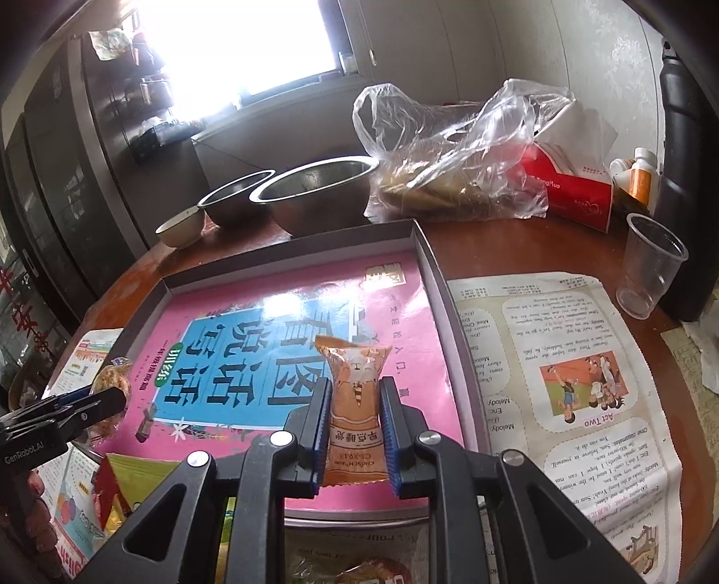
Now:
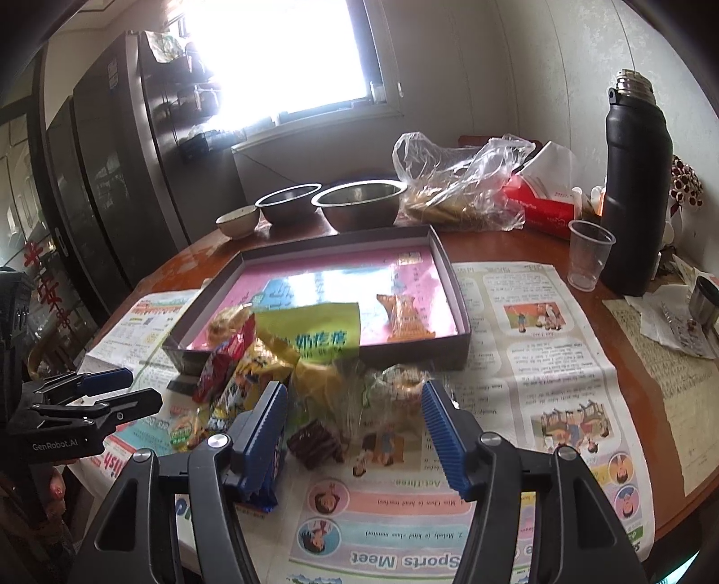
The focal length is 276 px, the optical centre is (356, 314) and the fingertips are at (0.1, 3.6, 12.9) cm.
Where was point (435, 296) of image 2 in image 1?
[426, 360]
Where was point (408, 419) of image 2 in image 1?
out of view
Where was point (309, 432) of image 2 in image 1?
out of view
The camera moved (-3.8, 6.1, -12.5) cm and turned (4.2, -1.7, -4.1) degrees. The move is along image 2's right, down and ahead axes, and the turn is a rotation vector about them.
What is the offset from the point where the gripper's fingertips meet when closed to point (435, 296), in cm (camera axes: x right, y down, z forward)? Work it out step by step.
Match in image 1: (426, 360)
Lens distortion: small
Corrected for the turn = (426, 360) rotated by (-4.2, 1.7, 4.1) degrees = (432, 387)
Shift in y = 387 − 296 = 91 px
Pixels from centre = 387 − 314 = 73 px
Depth = (focal length × move down − pixels from centre × move ahead) ÷ shift = (276 × 6.1 − 73 × (-12.5)) ÷ 91 = (1683.6 − (-912.5)) ÷ 91 = 2596.1 ÷ 91 = 28.5 cm
Right of the camera ≈ 8.4 cm
Down from the camera ≈ -1.9 cm
Offset = (right, down, depth) − fingertips = (8.4, -1.9, 28.5) − (0.1, 3.6, 12.9) = (8.3, -5.5, 15.6) cm
Between the fingers? no
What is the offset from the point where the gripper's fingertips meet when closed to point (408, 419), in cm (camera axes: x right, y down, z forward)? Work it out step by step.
Match in image 1: out of view, so can't triangulate
Depth ≈ 17.3 cm
Right of the camera ≈ 3.5 cm
Down from the camera ≈ 7.1 cm
Offset = (right, down, depth) − fingertips = (3.5, 7.1, 17.3) − (0.1, 3.6, 12.9) = (3.4, 3.5, 4.4) cm
Between the fingers? no
